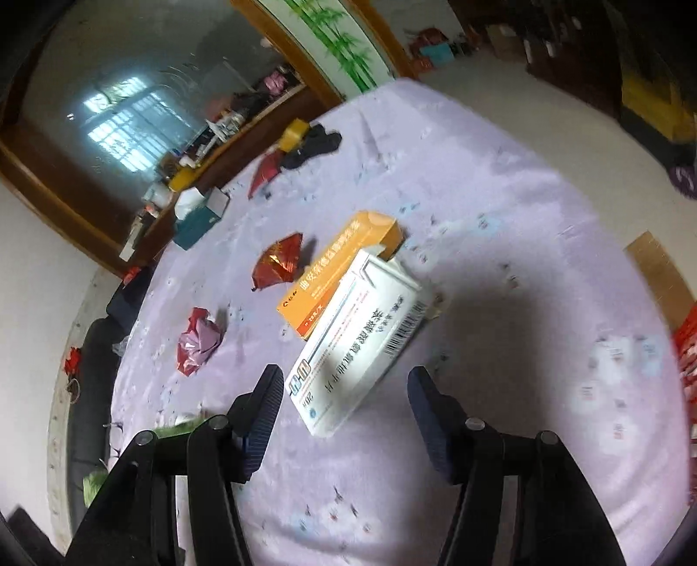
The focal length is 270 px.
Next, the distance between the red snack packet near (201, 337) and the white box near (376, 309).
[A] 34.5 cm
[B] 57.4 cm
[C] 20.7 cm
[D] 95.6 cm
C
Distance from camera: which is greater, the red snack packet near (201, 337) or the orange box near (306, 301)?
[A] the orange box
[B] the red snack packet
B
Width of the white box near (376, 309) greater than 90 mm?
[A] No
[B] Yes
A
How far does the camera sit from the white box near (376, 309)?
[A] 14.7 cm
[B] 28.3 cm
A
